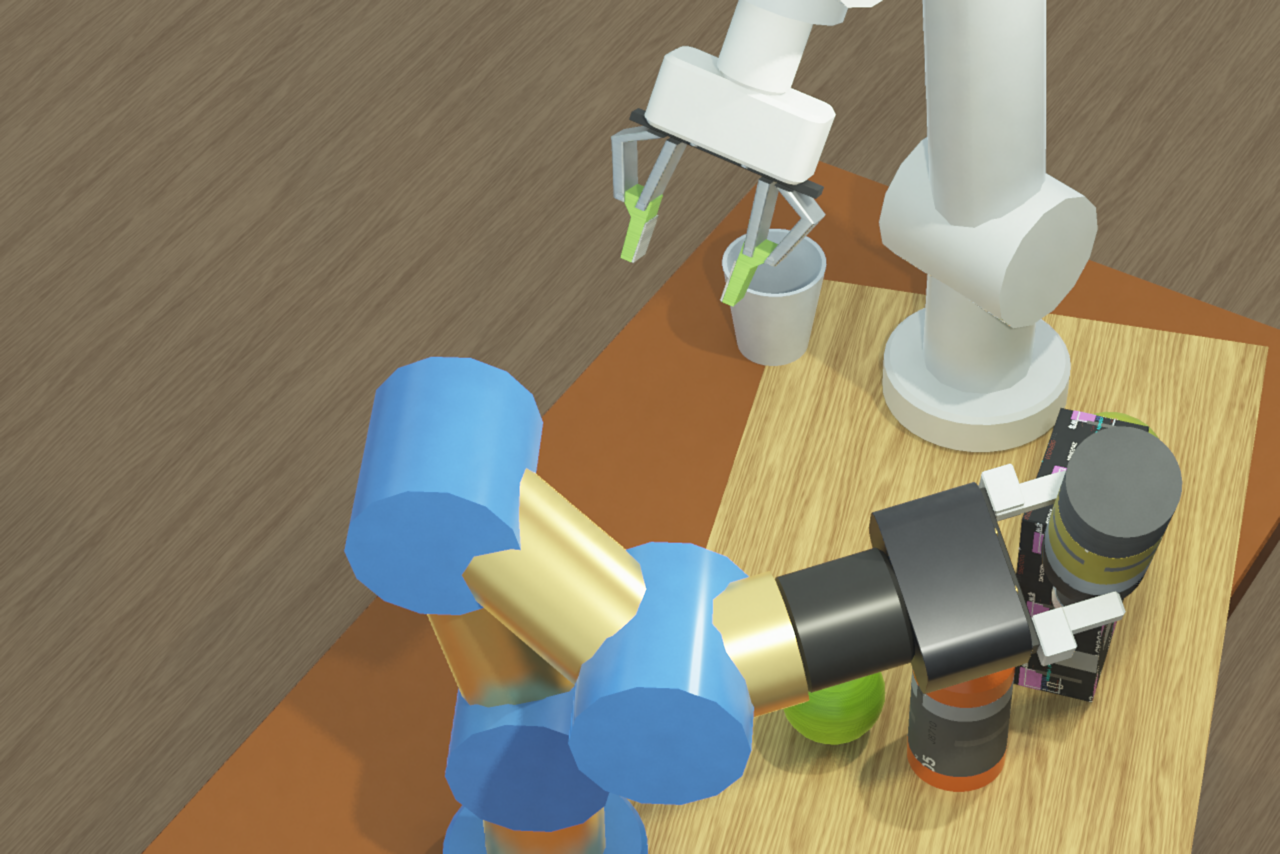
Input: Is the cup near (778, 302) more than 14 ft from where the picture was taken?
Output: no
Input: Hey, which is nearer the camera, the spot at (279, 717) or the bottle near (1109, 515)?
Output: It's the bottle near (1109, 515).
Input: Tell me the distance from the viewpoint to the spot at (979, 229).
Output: Its depth is about 7 ft.
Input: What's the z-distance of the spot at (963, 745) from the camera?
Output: I'd say 6 ft.
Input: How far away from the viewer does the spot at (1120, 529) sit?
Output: Maybe 5 ft.
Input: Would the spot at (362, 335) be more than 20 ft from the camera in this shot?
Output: no
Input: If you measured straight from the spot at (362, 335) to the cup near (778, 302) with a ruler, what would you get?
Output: Roughly 5 ft.
